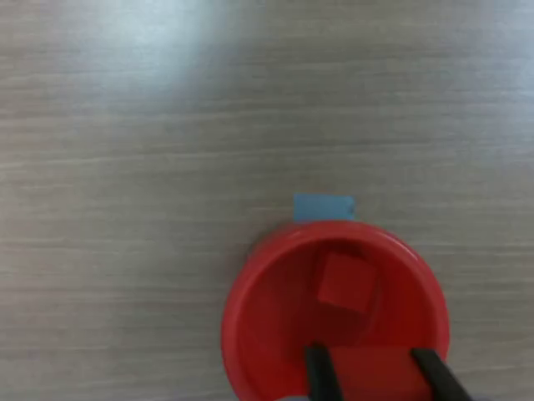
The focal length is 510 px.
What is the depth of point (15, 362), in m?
0.278
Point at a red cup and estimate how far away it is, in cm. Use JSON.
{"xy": [286, 305], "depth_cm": 27.9}
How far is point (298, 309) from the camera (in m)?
0.280
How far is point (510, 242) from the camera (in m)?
0.292
